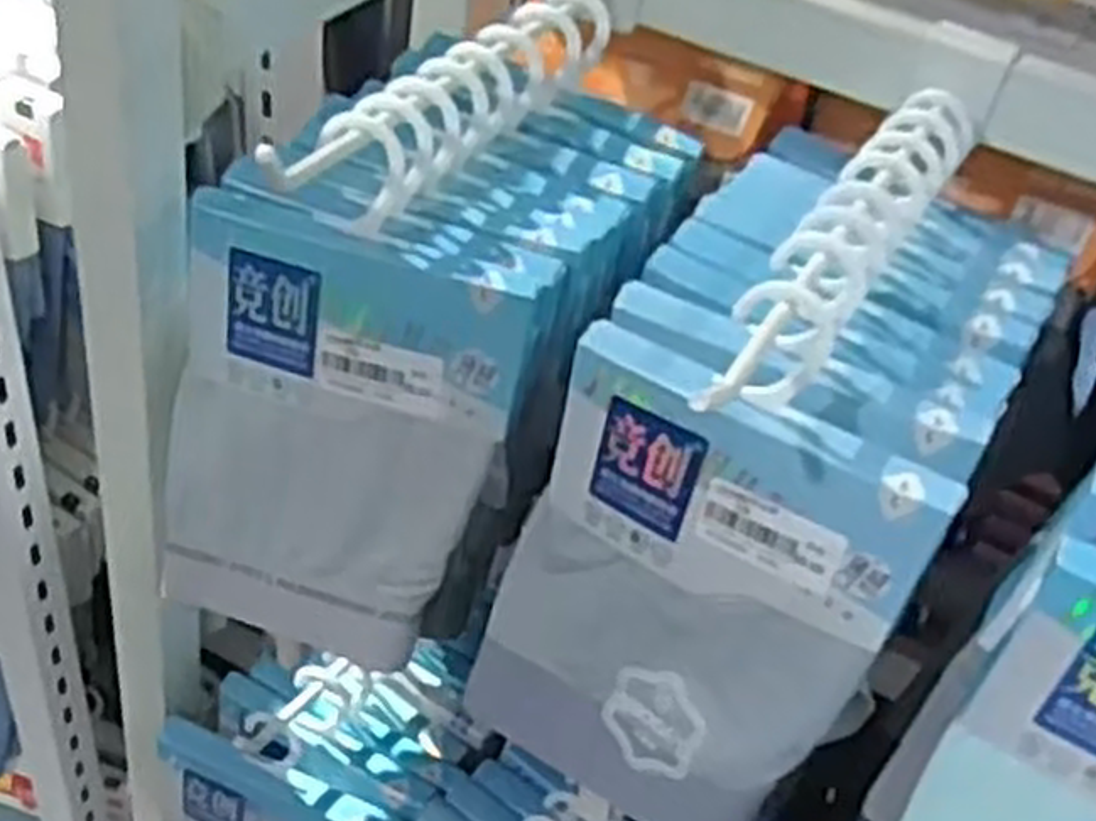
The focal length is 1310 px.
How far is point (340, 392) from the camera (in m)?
0.467
